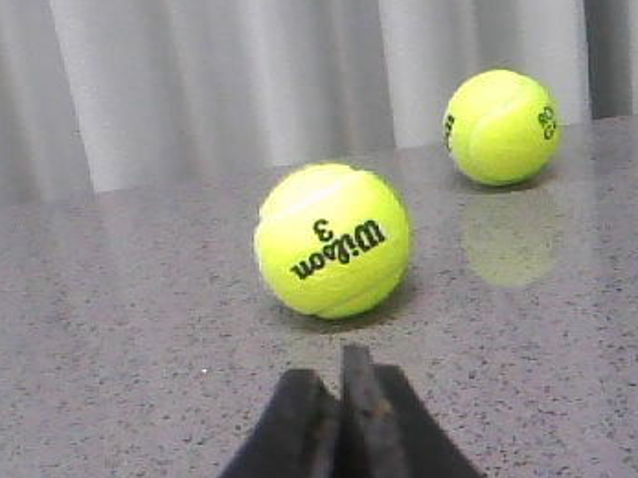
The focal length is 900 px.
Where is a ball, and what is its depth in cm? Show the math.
Position in the image: (331, 239)
Edge pixels: (254, 241), (409, 241)
Size in the image = 409 - 254 = 155 px
True size ≈ 6.6 cm
Distance from the camera = focal length · true size / size in the image = 900 · 6.6 / 155 = 38.3 cm
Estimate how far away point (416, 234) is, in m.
0.489
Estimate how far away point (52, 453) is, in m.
0.328
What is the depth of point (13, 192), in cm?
69.4
